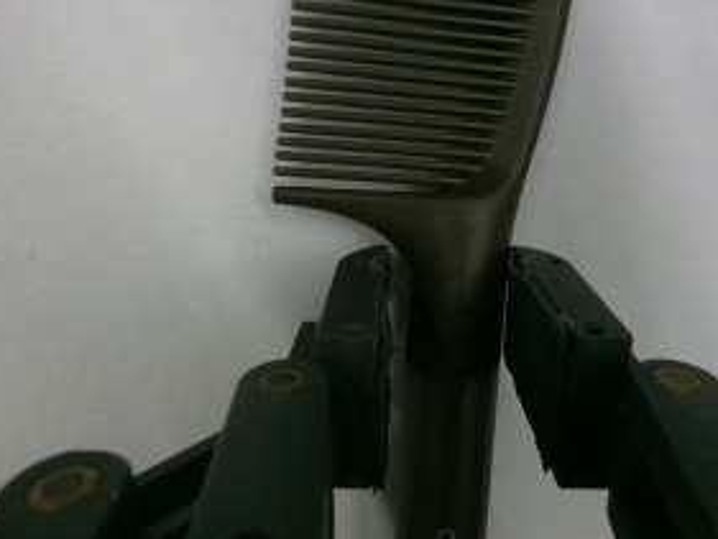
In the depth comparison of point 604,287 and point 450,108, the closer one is point 450,108.
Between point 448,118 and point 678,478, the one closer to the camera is point 678,478.
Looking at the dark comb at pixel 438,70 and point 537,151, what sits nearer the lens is the dark comb at pixel 438,70.
